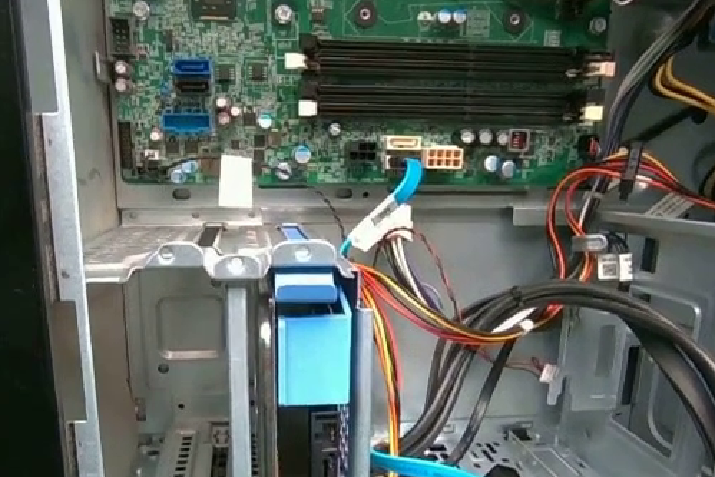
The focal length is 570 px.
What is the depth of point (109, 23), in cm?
26.0
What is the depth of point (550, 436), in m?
0.342
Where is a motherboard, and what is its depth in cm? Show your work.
Position in the image: (330, 70)
Edge pixels: (112, 73), (611, 73)
Apparent size = 611 - 112 = 499 px
Physical size ≈ 23.7 cm
Depth = focal length * physical size / apparent size = 570 * 23.7 / 499 = 27.1 cm
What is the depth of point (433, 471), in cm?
22.9
